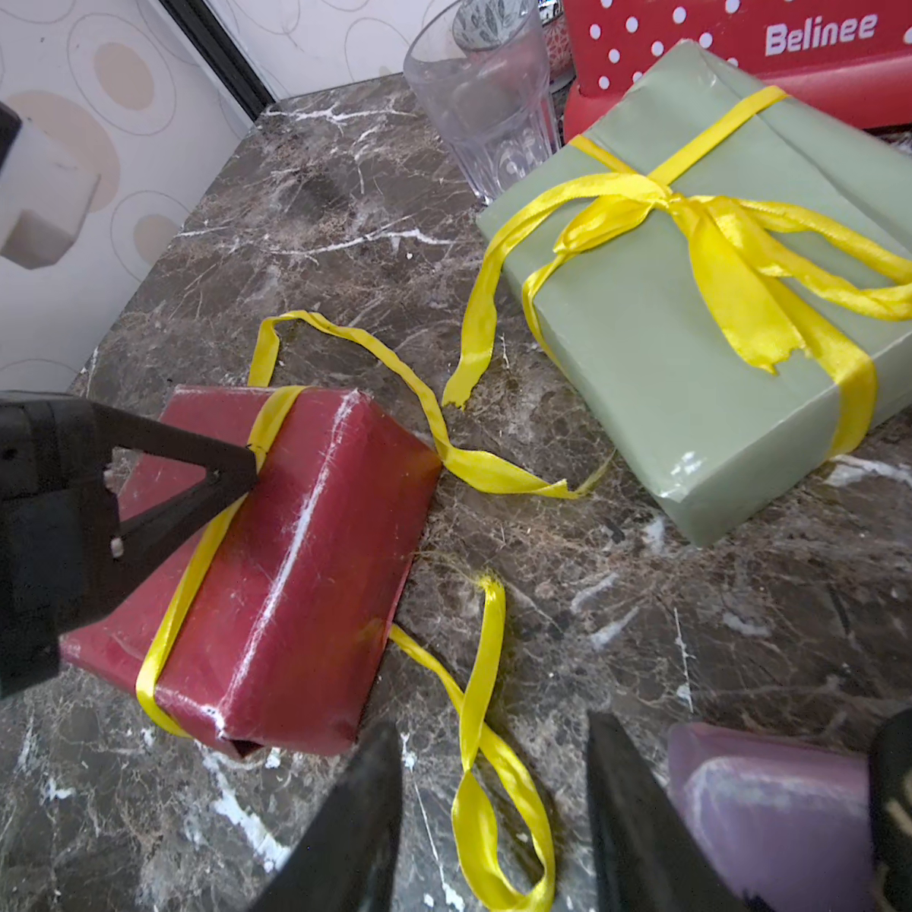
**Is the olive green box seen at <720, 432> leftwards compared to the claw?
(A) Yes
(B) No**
(B) No

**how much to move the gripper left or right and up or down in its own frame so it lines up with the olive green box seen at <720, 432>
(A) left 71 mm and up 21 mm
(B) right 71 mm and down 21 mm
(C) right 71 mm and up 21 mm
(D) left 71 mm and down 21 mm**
(C) right 71 mm and up 21 mm

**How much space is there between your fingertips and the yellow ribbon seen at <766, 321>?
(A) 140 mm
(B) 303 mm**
(A) 140 mm

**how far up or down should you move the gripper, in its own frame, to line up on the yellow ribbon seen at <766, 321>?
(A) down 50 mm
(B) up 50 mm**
(B) up 50 mm

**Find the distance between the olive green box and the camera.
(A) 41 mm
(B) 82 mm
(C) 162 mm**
(C) 162 mm

